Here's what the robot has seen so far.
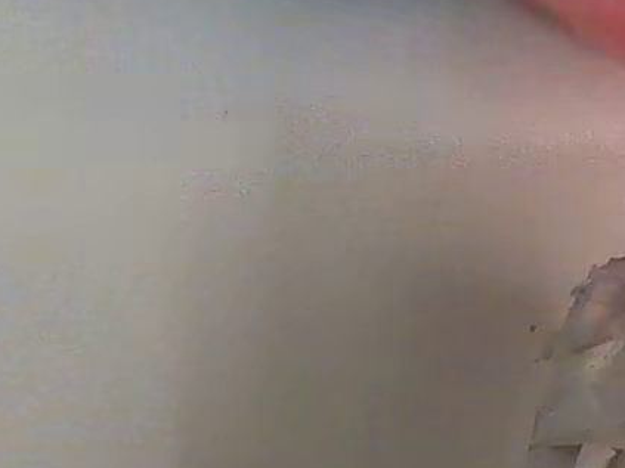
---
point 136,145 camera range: 161 mm.
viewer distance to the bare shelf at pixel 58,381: 150 mm.
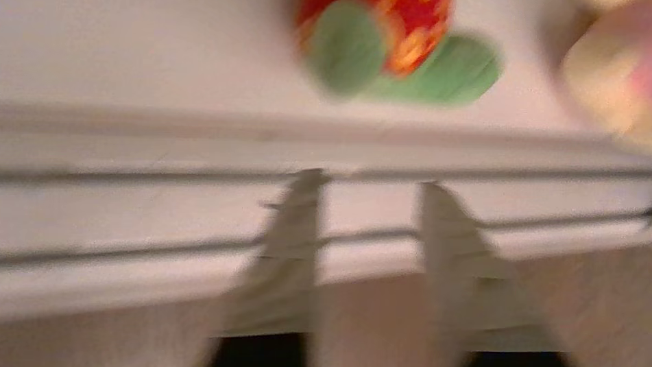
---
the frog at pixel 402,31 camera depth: 194 mm.
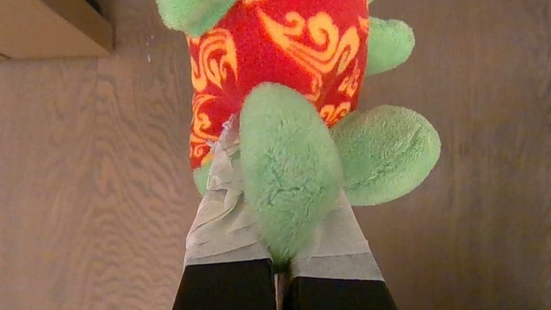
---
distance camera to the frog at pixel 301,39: 116 mm.
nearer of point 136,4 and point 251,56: Point 251,56.
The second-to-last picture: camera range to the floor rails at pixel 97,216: 220 mm.
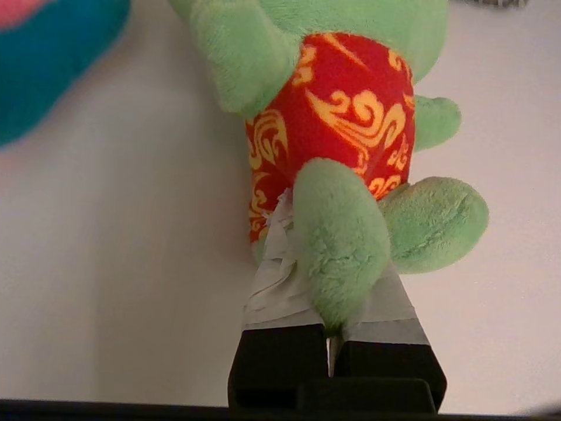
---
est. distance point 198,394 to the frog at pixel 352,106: 112 mm.
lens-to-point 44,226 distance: 144 mm.
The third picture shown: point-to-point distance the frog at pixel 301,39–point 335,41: 11 mm.
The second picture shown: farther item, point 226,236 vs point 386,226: Point 386,226.
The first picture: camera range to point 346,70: 163 mm.
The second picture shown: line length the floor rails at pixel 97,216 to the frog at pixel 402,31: 169 mm.
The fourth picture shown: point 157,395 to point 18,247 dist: 74 mm.
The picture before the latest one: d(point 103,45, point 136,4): 98 mm.
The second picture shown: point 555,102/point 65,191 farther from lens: Point 555,102.
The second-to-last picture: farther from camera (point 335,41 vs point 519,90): Point 519,90.
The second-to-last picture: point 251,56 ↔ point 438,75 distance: 548 mm.
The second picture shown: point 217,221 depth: 247 mm.
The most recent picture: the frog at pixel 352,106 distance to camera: 117 mm.
